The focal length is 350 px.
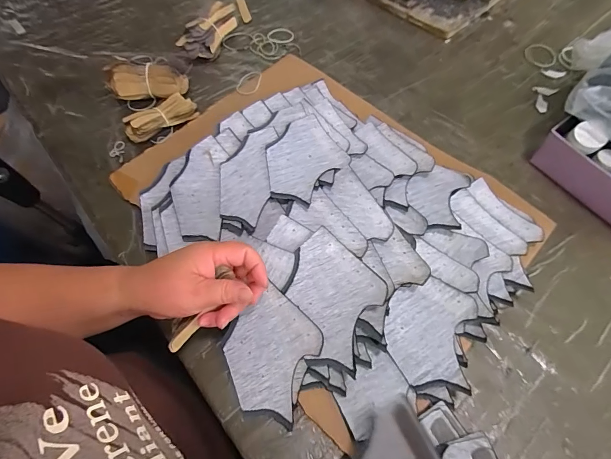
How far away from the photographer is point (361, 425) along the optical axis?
1.071 feet

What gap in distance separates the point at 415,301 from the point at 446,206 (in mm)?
128

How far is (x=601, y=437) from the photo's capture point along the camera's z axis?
1.078 ft

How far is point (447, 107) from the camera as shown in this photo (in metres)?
0.548

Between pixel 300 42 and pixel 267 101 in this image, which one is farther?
pixel 300 42

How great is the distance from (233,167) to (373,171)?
0.180 m

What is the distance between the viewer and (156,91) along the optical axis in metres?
0.545

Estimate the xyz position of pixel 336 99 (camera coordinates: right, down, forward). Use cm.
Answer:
(4.7, -20.0, 53.6)

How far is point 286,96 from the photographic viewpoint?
20.16 inches

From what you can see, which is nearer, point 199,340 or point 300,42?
point 199,340

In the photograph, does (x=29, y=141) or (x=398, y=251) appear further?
(x=29, y=141)

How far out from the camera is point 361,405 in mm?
338

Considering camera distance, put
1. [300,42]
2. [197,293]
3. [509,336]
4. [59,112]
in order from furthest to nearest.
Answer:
[300,42]
[59,112]
[509,336]
[197,293]

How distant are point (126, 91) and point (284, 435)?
52.7cm

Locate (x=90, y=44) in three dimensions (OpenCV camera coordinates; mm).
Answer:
(-401, -346, 643)

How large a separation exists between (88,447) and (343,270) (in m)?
0.252

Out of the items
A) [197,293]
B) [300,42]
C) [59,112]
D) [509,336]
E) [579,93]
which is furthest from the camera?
[300,42]

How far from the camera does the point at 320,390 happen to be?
350mm

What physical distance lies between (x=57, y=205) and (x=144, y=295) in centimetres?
76.8

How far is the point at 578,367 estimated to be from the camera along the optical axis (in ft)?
1.181

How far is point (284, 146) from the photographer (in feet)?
1.495

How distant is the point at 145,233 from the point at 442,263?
1.183 ft

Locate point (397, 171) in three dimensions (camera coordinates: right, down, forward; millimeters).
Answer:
(116, -74, 445)
